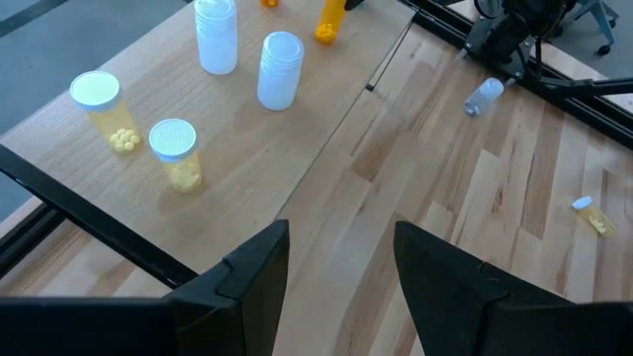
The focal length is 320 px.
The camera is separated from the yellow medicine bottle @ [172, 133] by 19.1 cm.
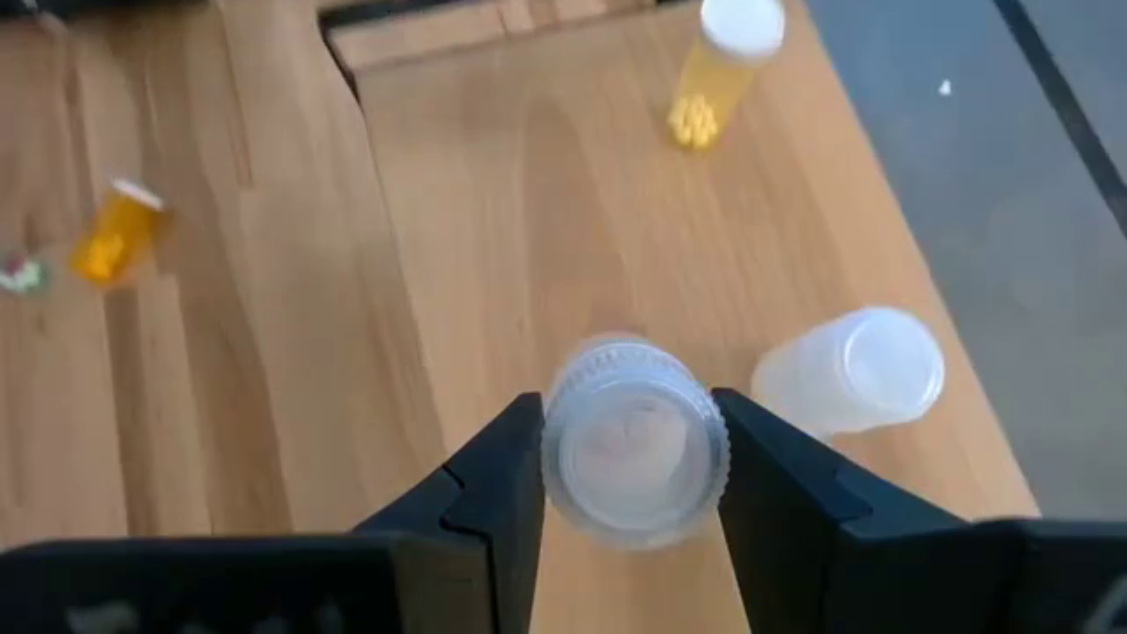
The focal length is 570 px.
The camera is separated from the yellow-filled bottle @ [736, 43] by 17.2 cm.
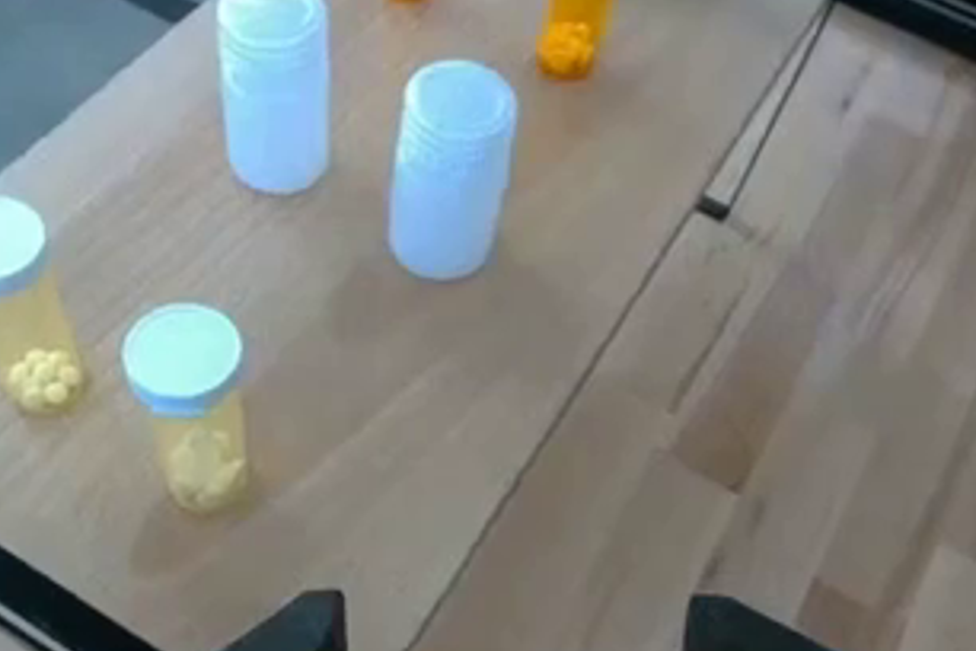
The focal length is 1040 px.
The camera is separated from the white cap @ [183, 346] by 23.5 cm.
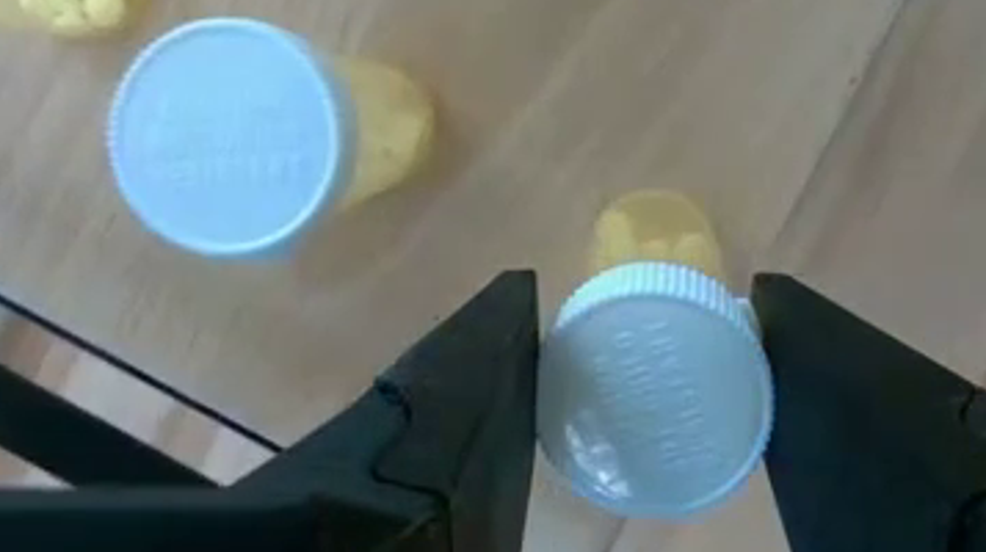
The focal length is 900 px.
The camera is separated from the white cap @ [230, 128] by 9.7 cm.
